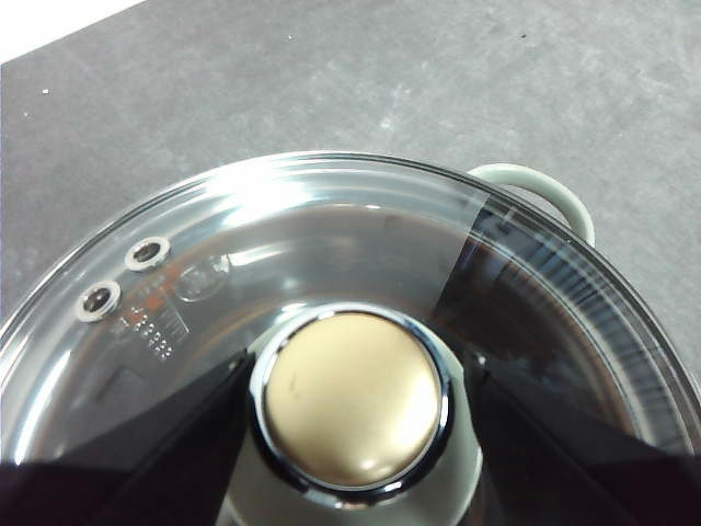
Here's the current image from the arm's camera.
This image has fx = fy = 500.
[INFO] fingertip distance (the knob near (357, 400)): 1.9 cm
